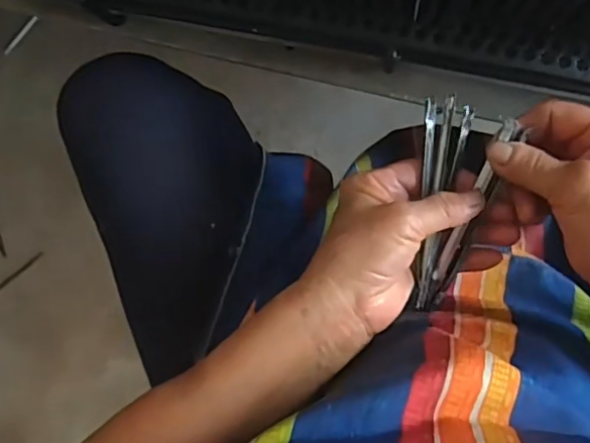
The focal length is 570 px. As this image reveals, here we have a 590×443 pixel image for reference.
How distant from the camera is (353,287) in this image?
0.31m

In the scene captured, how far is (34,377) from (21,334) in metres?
0.09

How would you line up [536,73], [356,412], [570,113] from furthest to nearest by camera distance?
[536,73], [570,113], [356,412]

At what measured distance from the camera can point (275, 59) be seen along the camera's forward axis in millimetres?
451

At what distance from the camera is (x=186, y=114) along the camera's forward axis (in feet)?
1.53

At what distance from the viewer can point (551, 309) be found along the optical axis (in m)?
0.41

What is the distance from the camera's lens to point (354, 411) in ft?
0.91

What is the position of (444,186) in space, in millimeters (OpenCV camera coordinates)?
(94, -22, 351)

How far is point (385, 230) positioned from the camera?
1.036 ft

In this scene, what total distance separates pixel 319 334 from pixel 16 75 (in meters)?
0.94

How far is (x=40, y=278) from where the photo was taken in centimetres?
111.1

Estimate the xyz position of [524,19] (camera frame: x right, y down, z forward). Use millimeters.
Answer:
(144, -126, 340)

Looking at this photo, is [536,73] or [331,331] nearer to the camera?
[331,331]

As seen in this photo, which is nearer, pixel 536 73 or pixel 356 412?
pixel 356 412

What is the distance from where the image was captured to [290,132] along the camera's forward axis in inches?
38.79

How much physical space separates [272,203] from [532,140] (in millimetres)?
223

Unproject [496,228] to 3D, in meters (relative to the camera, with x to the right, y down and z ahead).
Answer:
(0.127, 0.004, 0.350)

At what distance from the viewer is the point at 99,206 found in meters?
0.48

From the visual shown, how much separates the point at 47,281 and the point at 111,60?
74.1cm

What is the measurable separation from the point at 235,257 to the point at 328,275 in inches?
5.52

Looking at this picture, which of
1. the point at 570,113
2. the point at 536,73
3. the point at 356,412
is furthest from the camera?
the point at 536,73

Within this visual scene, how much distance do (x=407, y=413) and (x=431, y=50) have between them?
223 millimetres

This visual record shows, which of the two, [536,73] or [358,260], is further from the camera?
[536,73]
